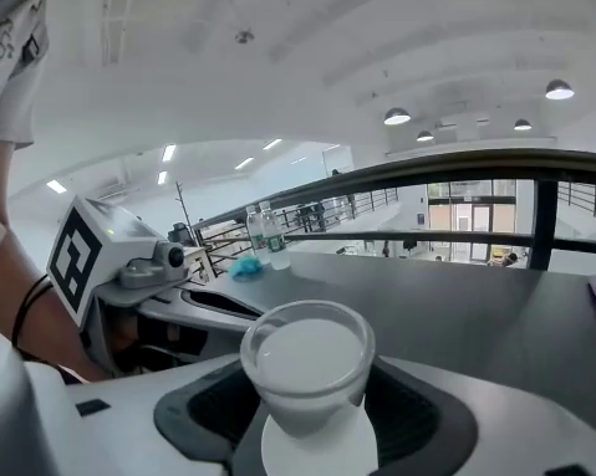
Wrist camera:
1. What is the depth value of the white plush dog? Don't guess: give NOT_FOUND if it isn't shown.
NOT_FOUND
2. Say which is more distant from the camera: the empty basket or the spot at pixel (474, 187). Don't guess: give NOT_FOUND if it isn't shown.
NOT_FOUND
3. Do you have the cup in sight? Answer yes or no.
yes
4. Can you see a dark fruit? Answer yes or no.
no
